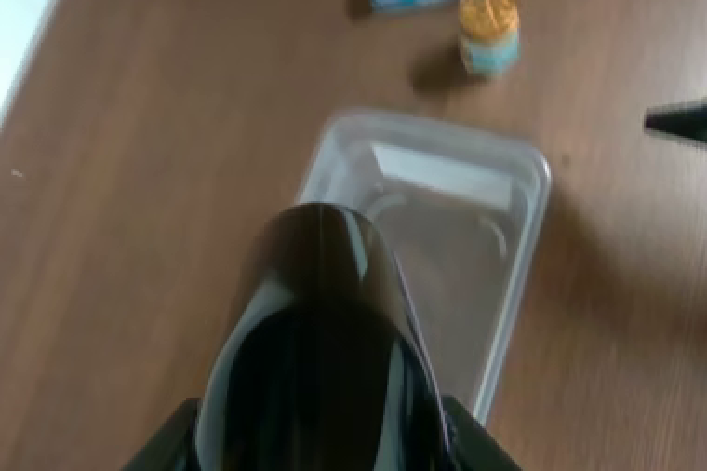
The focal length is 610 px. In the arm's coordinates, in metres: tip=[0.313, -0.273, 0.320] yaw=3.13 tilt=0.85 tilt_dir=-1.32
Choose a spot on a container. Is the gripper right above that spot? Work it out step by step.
Container: at (412, 187)
Going straight down, the gripper lands at: (320, 429)
Offset right in the image ≈ -0.026 m (measured parallel to the ground, though from here the point appears right of the landing spot)
Offset up in the image ≈ 0.175 m
Image right, in the arm's axes = (cos(yaw), sin(yaw)) = (cos(3.13), sin(3.13)) = (-1.000, 0.012)
Image up, in the arm's axes = (-sin(yaw), cos(yaw)) = (-0.012, -1.000)
Move = offset right × image right + offset up × image up = -0.026 × (-1.000, 0.012) + 0.175 × (-0.012, -1.000) = (0.024, -0.175) m
Goal = tip + move = (0.313, -0.273) + (0.024, -0.175) = (0.337, -0.448) m
Distance to move = √(0.024² + (-0.175)²) = 0.177 m
Lined up (within 0.02 m)? 0.177 ≥ 0.02, so no
